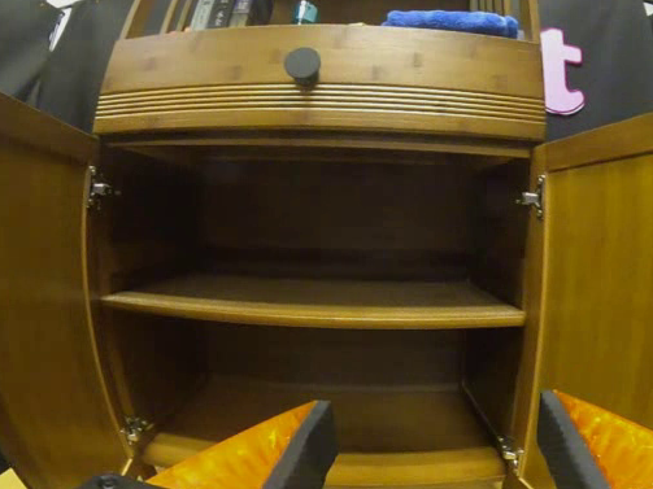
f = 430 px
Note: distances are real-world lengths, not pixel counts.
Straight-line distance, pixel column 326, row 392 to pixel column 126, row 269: 56 cm.
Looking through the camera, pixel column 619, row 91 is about 95 cm away.
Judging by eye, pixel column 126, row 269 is 58 cm from the camera.
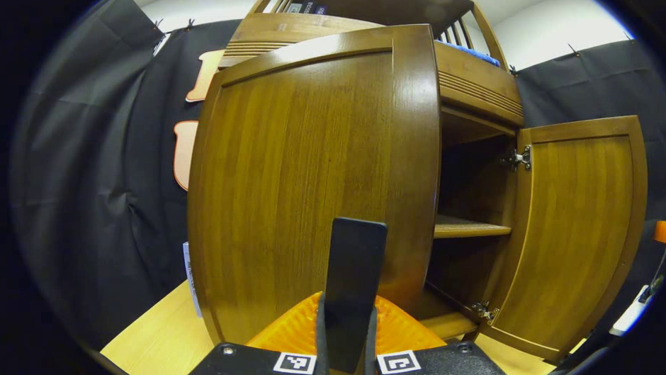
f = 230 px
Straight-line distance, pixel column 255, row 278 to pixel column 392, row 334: 13 cm.
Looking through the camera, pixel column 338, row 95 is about 14 cm away.
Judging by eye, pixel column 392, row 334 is 7 cm from the camera.
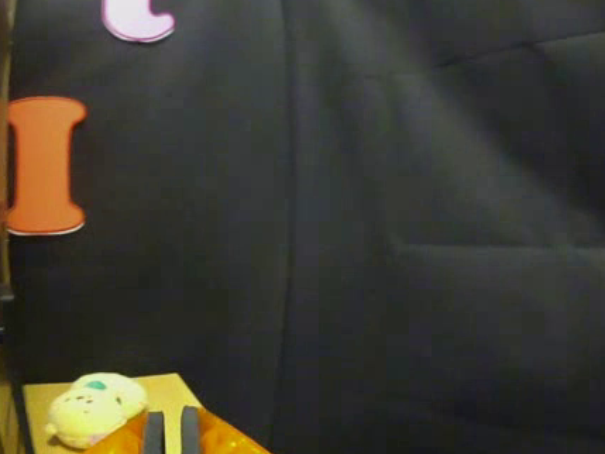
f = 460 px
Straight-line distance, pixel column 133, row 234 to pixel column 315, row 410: 66 cm.
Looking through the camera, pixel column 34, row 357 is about 81 cm away.
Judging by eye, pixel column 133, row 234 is 92 cm from the camera.
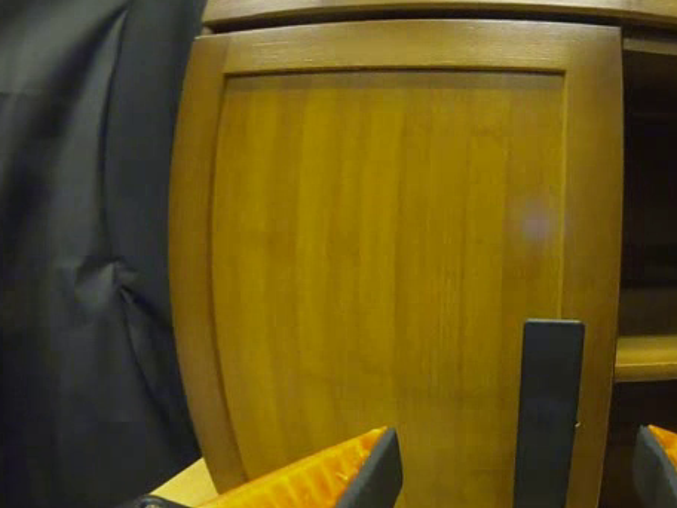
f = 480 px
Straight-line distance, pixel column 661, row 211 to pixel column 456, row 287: 49 cm.
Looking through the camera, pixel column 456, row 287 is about 25 cm away.
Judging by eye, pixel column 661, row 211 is 55 cm from the camera.
